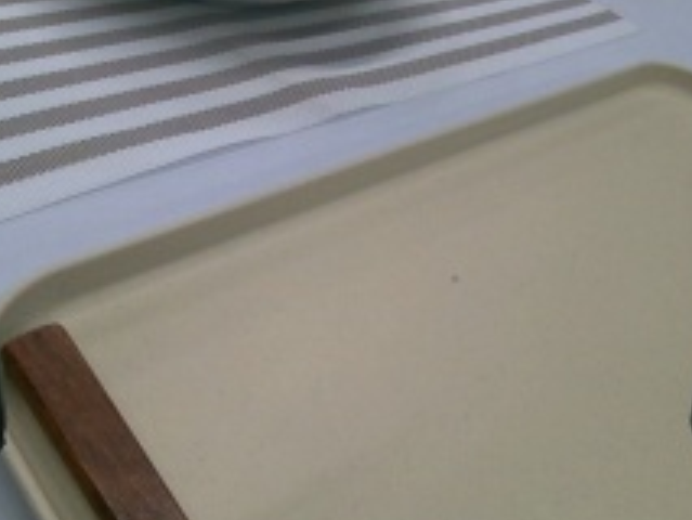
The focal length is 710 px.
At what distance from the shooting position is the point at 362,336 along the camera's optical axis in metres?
0.207

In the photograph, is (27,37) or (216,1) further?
(216,1)

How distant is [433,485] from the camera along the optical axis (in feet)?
0.586

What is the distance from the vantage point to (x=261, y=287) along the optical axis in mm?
209

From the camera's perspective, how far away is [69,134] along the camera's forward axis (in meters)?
0.239

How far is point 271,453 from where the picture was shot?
17.3 centimetres

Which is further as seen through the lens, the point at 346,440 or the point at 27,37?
the point at 27,37

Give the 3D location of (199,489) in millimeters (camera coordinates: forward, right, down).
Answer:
(161, -34, 54)

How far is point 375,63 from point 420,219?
115 mm

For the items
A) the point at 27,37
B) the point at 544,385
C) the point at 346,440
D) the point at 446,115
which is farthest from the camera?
the point at 446,115

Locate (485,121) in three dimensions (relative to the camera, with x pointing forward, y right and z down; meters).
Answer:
(0.295, 0.056, -0.056)

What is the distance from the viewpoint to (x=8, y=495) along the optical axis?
148mm

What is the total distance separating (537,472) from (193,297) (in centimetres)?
10.5

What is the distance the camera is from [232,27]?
32.6cm

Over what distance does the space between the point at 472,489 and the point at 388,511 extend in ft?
0.082

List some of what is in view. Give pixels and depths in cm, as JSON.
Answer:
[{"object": "handle", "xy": [141, 492], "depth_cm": 14.3}]

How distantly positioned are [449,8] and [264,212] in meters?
0.237

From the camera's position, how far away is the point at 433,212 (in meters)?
0.257
